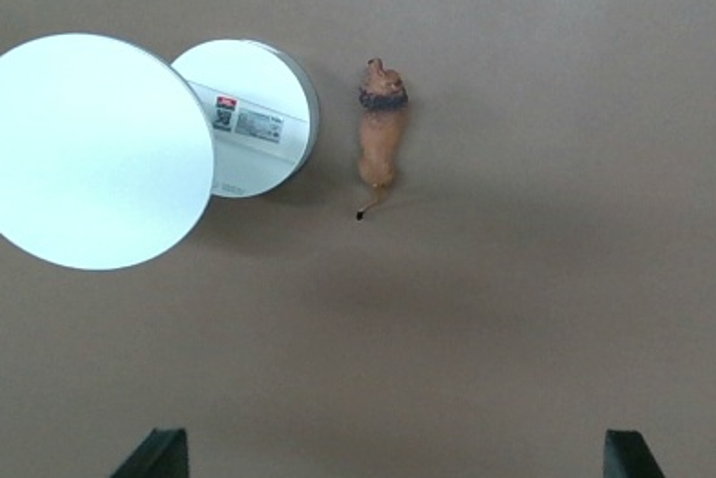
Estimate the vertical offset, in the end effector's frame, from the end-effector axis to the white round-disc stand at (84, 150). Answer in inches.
2.4 in up
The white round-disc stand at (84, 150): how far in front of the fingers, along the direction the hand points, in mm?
177 mm
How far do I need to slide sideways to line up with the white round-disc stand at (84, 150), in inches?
6.3 in left
